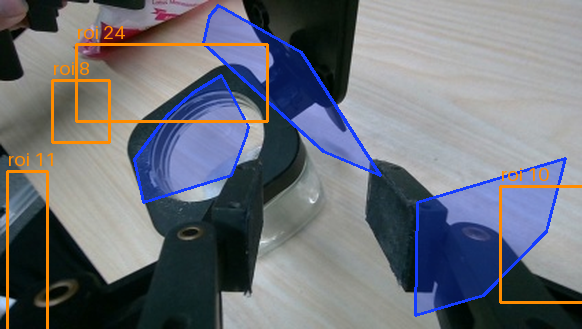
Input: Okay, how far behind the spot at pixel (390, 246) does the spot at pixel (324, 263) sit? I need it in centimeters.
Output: 9.7 cm.
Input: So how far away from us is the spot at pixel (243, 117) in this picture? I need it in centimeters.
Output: 24.3 cm.
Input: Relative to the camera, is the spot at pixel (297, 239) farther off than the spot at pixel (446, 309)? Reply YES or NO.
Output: YES.
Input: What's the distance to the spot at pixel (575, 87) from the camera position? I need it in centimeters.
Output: 18.6 cm.
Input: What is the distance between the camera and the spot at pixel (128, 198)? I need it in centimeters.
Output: 24.5 cm.
